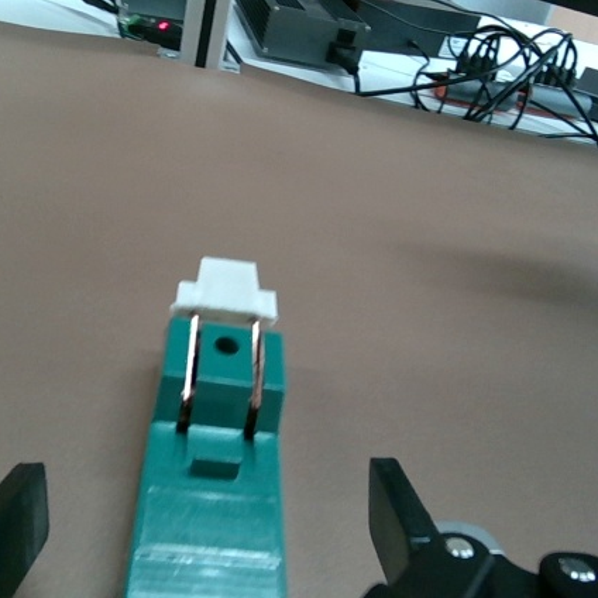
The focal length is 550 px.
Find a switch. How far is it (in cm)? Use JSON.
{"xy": [213, 499], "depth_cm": 15.4}
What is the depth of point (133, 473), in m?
0.191
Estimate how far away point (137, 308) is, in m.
0.255
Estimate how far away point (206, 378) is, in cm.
16.9
